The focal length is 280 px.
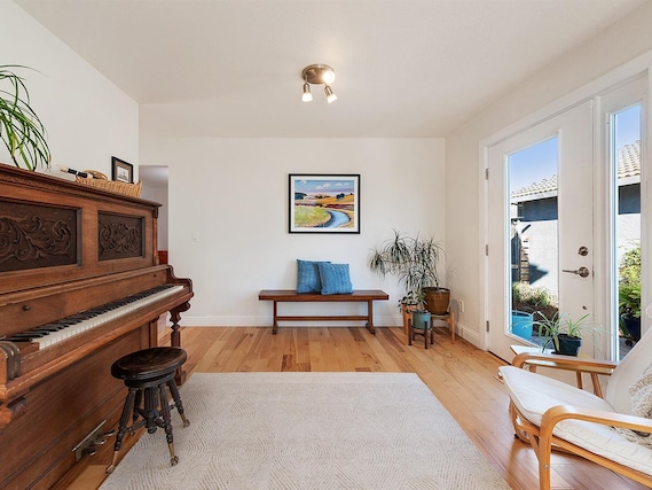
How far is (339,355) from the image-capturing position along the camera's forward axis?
278cm

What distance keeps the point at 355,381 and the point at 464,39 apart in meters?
2.53

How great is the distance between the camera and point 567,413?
3.45 feet

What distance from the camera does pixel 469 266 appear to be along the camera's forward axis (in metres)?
3.21

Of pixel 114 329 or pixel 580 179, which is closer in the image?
pixel 114 329

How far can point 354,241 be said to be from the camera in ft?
12.1

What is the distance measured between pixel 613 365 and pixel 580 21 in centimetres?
197

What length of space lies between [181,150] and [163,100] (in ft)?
3.39

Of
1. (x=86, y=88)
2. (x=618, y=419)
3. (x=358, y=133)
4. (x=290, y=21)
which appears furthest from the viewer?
(x=358, y=133)

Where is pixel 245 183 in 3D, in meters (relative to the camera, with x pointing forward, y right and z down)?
(3.63, -1.03, -0.79)

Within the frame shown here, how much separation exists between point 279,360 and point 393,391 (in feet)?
3.53

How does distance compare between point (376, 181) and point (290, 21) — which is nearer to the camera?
point (290, 21)

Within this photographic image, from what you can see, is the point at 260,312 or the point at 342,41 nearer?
the point at 342,41

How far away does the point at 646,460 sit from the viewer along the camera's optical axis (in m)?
1.01

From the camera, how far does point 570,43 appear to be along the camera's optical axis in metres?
1.89

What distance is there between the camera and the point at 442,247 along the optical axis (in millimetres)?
3704

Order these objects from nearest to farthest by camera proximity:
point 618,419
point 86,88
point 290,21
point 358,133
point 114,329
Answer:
point 618,419 < point 114,329 < point 290,21 < point 86,88 < point 358,133

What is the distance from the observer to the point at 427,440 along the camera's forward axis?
1.60 metres

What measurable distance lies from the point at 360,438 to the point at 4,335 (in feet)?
5.47

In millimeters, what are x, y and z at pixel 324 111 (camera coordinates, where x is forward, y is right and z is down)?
(2887, -13, -1350)

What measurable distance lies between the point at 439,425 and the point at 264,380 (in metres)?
1.29

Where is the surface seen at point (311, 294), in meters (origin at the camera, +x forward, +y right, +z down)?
(3.41, -0.18, 0.59)

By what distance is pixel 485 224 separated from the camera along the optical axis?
114 inches
